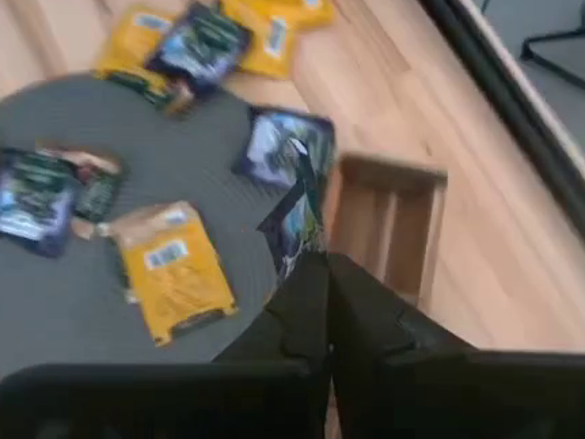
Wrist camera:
If the dark packet seen at (35, 180) shifted slightly left in the frame, would the horizontal distance between the dark packet seen at (35, 180) and the yellow tea packet seen at (178, 282) shrink?
A) no
B) yes
=> A
If this picture were rotated 90 degrees clockwise, which of the dark packet seen at (35, 180) or the yellow tea packet seen at (178, 282) would be further left?
A) the dark packet
B) the yellow tea packet
=> B
Swinging the camera right or left would put the dark packet seen at (35, 180) closer to the centre of view. Which is it?
A) right
B) left
=> B
